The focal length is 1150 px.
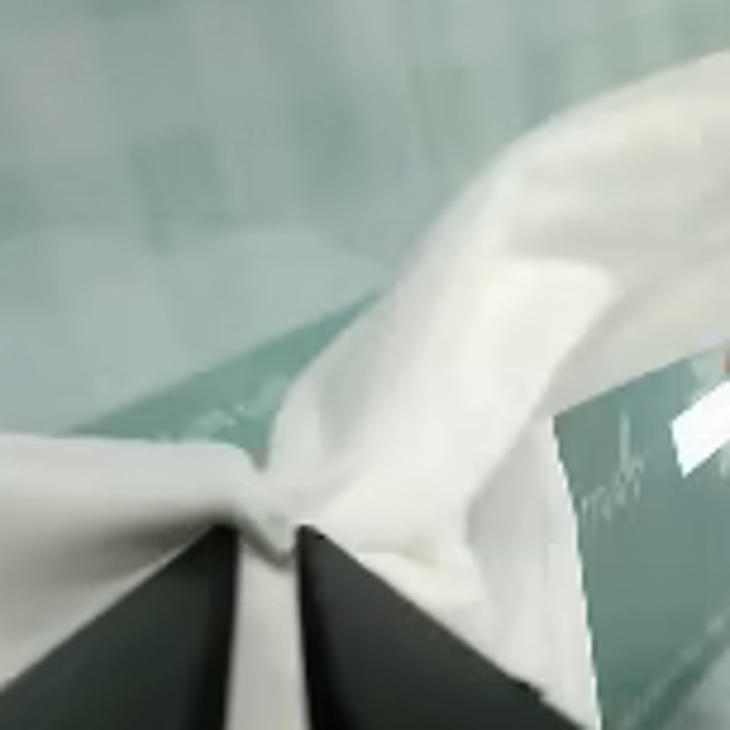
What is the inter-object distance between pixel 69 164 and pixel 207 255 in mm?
62

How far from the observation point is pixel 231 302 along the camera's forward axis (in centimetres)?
41.7

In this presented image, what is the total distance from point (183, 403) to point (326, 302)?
0.267ft

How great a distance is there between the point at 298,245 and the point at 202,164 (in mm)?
52

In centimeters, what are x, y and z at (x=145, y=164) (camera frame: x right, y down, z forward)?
(-7.6, -6.9, 39.3)

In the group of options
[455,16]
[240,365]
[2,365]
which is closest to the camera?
[2,365]

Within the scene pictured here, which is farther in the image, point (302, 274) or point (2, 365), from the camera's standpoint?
point (302, 274)

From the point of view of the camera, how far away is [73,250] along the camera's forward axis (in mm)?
370

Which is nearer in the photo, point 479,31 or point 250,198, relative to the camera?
point 250,198

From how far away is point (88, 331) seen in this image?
0.372m

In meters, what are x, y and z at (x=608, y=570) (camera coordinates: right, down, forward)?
(0.122, 0.103, 0.584)

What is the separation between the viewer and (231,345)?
16.36 inches

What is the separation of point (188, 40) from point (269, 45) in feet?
0.129

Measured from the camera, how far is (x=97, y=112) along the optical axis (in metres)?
0.380

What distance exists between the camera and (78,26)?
0.377 m

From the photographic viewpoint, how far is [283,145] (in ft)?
1.444

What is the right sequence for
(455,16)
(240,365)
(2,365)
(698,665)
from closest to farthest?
(2,365) < (240,365) < (455,16) < (698,665)

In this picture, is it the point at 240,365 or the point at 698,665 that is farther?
the point at 698,665

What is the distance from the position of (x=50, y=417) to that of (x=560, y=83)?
0.332m

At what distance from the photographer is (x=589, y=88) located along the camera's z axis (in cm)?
59.5

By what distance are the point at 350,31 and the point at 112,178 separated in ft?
0.458

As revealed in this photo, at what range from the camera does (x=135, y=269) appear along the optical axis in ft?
1.271

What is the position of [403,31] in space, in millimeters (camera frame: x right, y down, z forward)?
(16, -143, 494)
